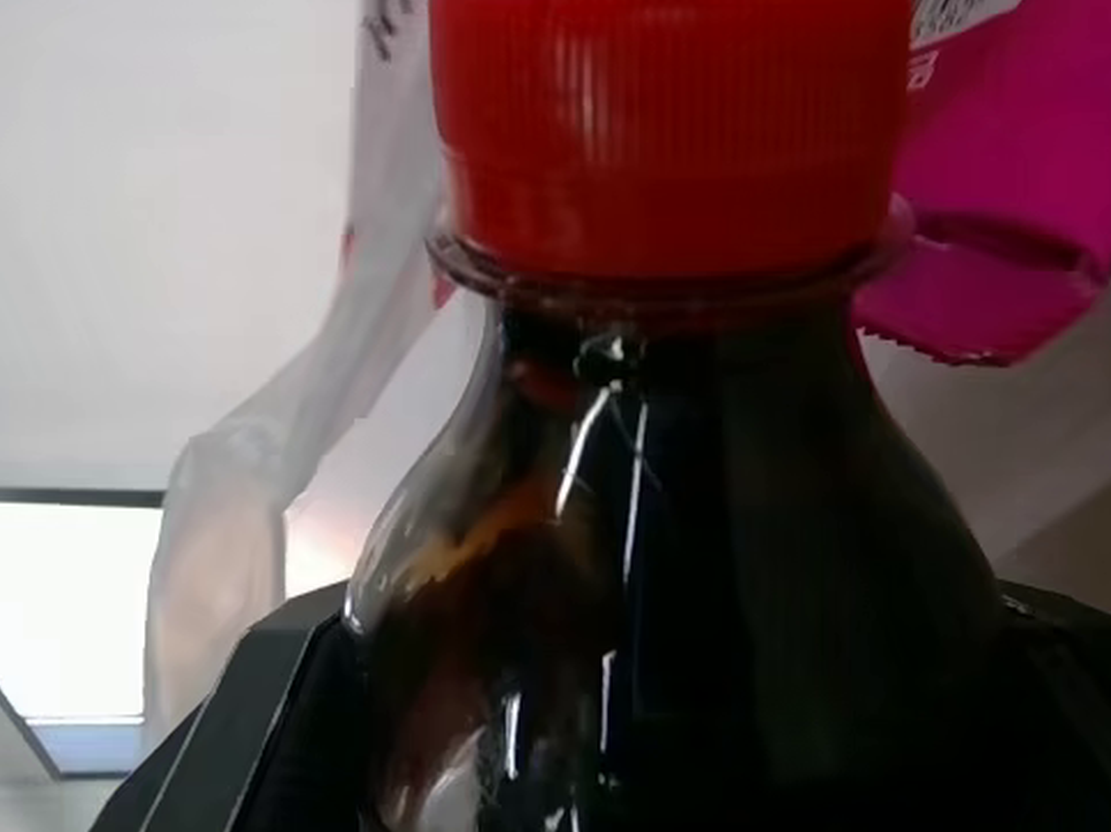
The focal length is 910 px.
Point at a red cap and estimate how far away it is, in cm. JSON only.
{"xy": [668, 102], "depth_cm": 5.4}
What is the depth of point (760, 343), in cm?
6.2
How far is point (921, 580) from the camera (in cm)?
6.8
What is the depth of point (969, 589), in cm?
7.1
